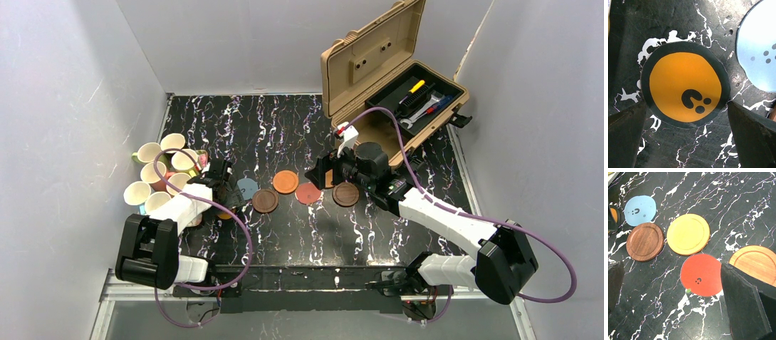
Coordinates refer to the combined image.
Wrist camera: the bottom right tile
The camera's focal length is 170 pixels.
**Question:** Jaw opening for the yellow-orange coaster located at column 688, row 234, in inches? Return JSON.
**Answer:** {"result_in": 3.6}

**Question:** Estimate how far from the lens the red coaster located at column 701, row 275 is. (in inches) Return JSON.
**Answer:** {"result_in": 12.7}

